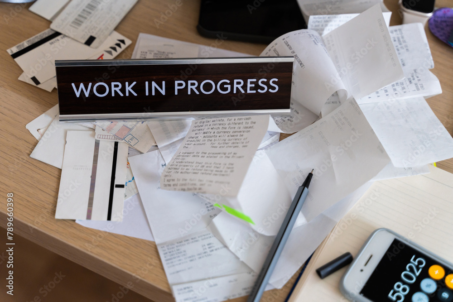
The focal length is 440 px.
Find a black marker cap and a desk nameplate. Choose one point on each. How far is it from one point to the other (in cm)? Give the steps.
Black marker cap: at (334, 265), depth ≈ 36.1 cm
Desk nameplate: at (173, 87), depth ≈ 41.0 cm
Difference across the image ≈ 20.4 cm
Depth difference = 41.0 - 36.1 = 4.9 cm
Total distance = √(difference across the image² + depth difference²) = √(20.4² + 4.9²) = 21.0 cm
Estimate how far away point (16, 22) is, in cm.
48.4
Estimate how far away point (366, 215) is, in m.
0.389
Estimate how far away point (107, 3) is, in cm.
51.2
